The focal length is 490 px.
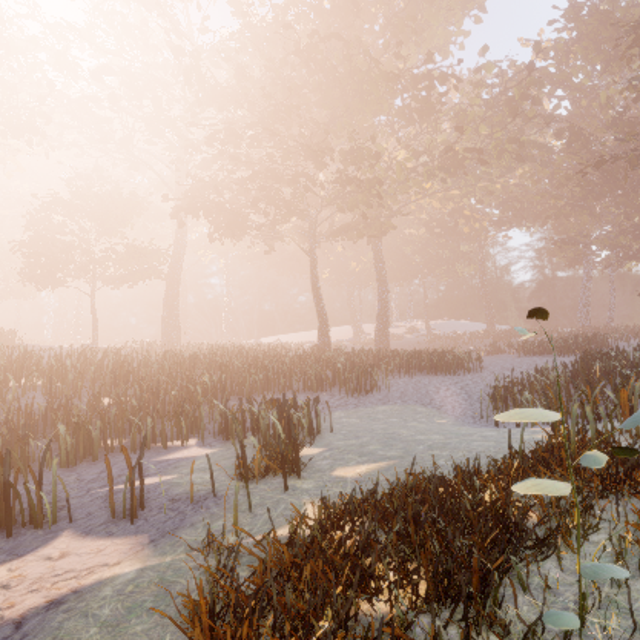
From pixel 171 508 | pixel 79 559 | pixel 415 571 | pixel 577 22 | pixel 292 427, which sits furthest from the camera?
pixel 577 22

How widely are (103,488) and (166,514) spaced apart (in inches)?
108

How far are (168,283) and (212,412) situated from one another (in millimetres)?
26778

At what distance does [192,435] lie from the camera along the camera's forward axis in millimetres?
14652

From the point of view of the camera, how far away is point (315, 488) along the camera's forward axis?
7.85 metres

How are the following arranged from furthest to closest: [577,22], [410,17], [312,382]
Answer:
[577,22]
[410,17]
[312,382]

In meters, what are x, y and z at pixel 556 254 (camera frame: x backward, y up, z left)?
(-55.76, 7.89, -28.10)

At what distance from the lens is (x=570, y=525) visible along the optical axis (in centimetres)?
488

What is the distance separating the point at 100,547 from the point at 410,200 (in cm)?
4082

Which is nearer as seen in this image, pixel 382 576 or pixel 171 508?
pixel 382 576

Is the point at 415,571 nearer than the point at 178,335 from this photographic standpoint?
Yes

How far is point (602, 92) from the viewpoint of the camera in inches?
1797

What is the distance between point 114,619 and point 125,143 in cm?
3791

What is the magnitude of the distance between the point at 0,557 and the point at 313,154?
24.5m

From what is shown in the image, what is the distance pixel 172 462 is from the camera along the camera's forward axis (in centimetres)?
1122

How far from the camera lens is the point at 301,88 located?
31.5 m

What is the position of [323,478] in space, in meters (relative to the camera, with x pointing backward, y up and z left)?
(-8.43, -2.67, -0.09)

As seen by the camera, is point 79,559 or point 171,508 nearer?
point 79,559

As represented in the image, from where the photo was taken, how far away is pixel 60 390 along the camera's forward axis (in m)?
18.0

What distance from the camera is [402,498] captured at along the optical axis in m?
5.59

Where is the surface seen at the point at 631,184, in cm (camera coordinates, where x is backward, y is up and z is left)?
(-4520, 1323, -3047)

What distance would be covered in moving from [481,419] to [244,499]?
33.4 feet

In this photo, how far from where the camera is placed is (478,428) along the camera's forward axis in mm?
12806
